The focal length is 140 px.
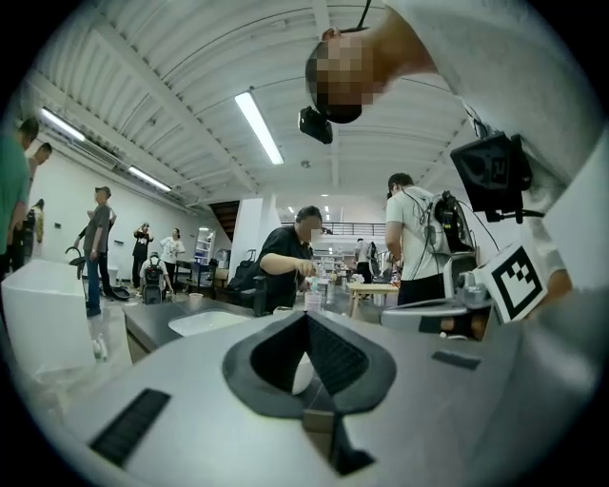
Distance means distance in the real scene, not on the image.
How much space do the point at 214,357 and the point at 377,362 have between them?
72 millimetres

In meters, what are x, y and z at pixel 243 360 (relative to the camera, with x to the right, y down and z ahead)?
(-0.027, 0.053, 0.050)

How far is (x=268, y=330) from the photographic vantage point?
0.077 m

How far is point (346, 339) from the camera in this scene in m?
0.065

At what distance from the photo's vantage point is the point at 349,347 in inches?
2.37

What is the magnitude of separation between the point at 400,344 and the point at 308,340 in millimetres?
66

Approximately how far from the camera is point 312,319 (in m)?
0.095

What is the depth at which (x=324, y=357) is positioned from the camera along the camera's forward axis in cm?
7.7

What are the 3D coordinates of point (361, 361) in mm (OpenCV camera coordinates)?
(26, 55, 52)

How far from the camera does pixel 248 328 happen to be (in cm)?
7.8

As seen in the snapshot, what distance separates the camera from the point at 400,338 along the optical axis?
0.199ft

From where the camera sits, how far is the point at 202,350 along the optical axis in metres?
0.051

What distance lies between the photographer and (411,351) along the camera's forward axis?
0.048 m

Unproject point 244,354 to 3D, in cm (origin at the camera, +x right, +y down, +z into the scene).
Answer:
(-2.9, 5.3, 5.4)
